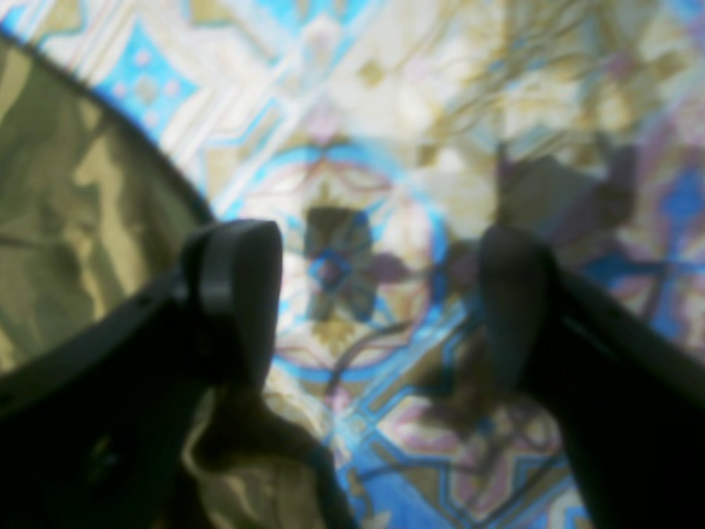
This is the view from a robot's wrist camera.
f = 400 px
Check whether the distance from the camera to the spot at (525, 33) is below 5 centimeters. no
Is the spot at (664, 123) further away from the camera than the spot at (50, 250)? no
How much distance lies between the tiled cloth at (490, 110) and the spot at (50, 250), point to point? Best guess: 16.3 centimeters.
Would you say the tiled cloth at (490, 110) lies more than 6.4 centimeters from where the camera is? yes
